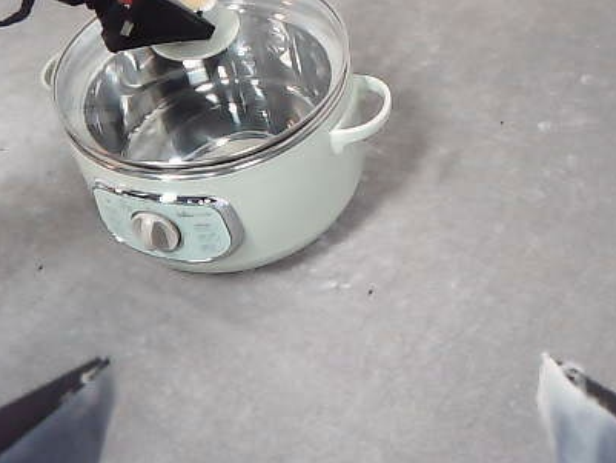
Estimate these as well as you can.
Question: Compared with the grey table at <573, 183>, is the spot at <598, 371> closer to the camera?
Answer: Yes

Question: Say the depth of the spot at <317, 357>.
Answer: Roughly 54.1 cm

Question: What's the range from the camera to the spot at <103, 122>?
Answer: Roughly 59.2 cm

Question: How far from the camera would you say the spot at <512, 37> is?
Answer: Roughly 75.0 cm

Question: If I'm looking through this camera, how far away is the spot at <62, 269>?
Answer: Roughly 62.5 cm

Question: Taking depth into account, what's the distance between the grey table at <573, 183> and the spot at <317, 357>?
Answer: Roughly 28.2 cm

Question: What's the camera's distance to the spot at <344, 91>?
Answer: Roughly 53.7 cm

